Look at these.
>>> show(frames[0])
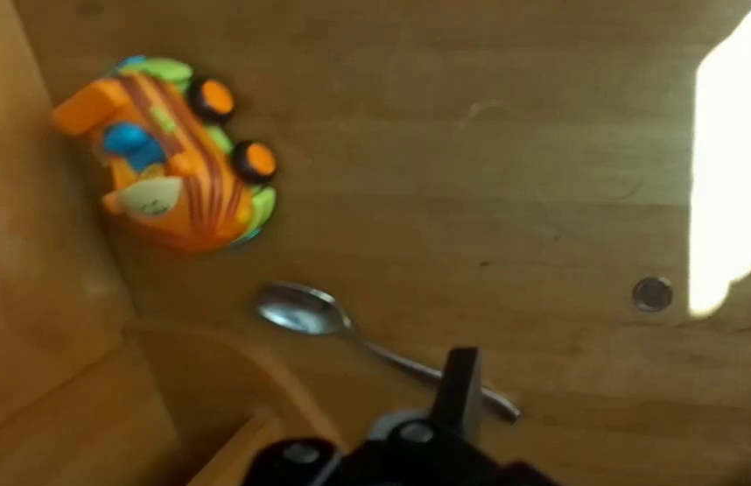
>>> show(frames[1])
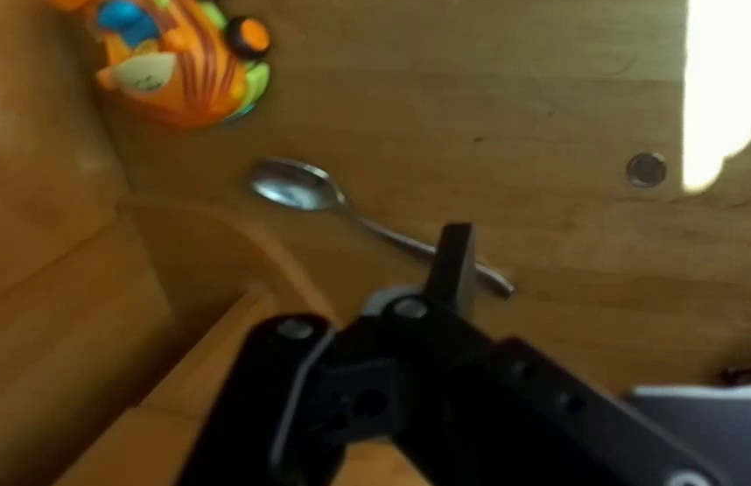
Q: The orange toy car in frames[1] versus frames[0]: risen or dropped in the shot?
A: risen
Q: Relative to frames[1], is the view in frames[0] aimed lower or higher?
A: higher
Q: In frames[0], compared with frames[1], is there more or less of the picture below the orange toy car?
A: less
